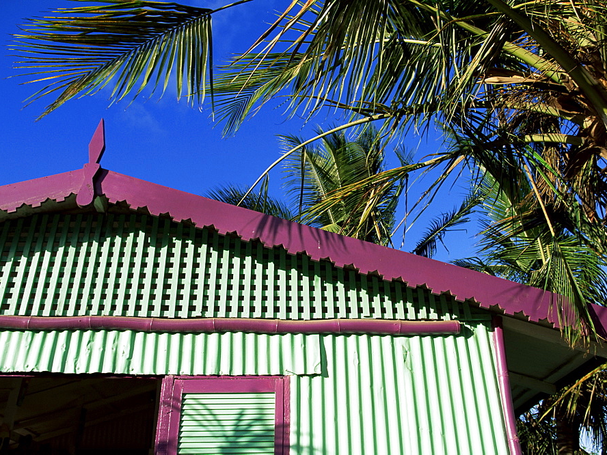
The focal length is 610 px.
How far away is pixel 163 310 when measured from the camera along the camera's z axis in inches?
225

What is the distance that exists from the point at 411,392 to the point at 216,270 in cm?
216

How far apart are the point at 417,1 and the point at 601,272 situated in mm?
5125

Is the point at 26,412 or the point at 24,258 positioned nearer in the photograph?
the point at 24,258

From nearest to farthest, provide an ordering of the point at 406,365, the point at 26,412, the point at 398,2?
the point at 398,2
the point at 406,365
the point at 26,412

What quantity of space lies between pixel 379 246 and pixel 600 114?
7.56ft

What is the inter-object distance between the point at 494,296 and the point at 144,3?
155 inches

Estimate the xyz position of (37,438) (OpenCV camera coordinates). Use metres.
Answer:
(-4.84, 3.84, 11.00)

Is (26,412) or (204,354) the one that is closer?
(204,354)

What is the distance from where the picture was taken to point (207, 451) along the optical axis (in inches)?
204

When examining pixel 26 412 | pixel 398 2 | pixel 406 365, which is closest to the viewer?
pixel 398 2

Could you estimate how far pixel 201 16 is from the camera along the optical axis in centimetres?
469

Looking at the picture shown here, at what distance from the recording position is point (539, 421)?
41.8 feet

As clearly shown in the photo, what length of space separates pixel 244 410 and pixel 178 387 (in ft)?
2.03

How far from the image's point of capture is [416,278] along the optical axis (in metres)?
5.74

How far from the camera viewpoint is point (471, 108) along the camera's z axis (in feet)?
20.8

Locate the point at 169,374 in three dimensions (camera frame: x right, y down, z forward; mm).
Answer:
(-1192, 1314, 5396)

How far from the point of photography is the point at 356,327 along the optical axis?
18.7ft

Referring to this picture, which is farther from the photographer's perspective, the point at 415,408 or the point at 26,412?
the point at 26,412

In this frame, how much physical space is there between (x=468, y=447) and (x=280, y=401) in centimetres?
167

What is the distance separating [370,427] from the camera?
531 cm

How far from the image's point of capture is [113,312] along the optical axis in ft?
18.5

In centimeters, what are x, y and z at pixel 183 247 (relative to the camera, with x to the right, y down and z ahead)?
(-120, 20, 606)
